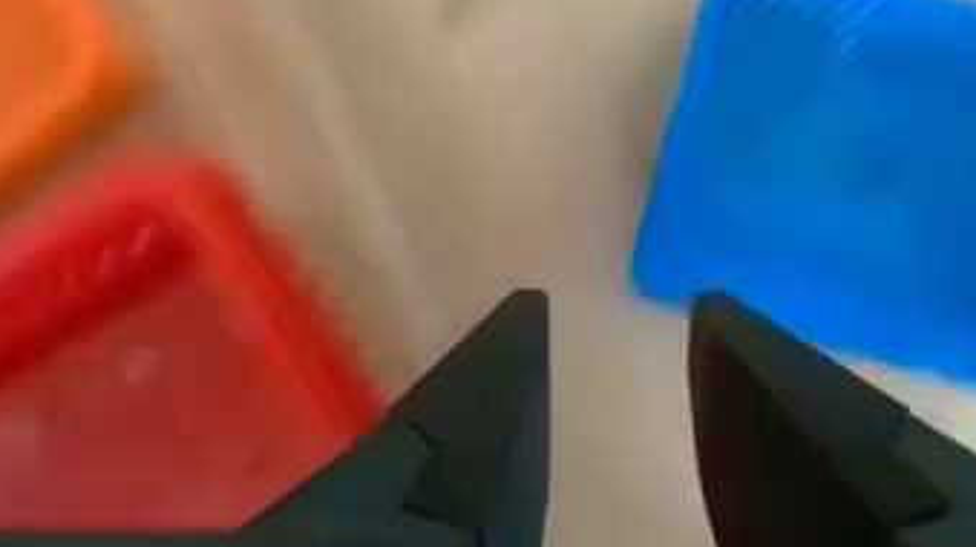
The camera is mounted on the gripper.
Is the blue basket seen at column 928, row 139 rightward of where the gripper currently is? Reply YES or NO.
YES.
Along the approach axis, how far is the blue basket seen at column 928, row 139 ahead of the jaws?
21.9 centimetres forward.
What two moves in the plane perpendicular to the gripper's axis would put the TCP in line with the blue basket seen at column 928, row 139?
12.6 centimetres right, 5.1 centimetres down.
